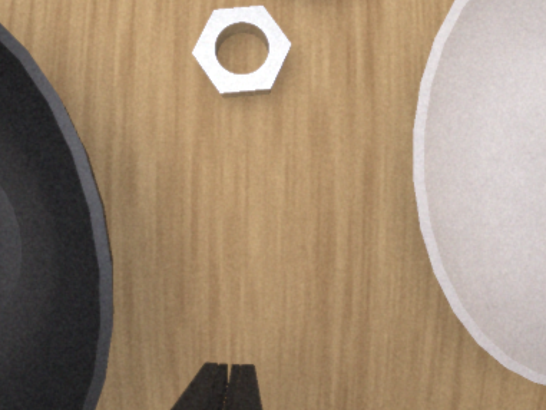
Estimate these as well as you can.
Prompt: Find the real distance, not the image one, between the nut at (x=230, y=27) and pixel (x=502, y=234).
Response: 113 mm

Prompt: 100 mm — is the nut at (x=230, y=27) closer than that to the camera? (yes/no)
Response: No

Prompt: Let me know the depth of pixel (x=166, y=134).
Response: 163 mm

